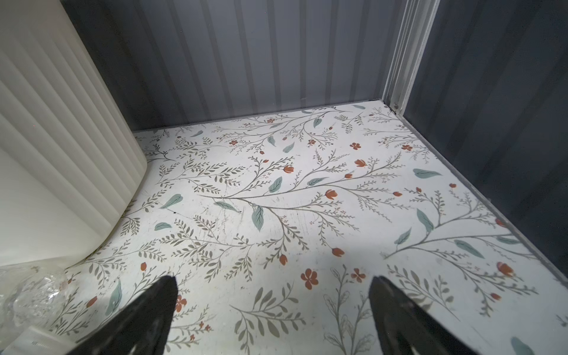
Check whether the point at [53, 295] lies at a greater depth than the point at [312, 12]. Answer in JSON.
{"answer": false}
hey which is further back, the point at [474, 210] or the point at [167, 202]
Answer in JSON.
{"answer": "point at [167, 202]"}
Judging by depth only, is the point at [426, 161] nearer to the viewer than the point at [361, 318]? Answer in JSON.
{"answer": false}
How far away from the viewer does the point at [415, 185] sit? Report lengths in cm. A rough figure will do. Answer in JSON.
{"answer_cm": 25}
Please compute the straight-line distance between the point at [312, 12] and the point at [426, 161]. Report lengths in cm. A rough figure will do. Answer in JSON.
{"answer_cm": 30}
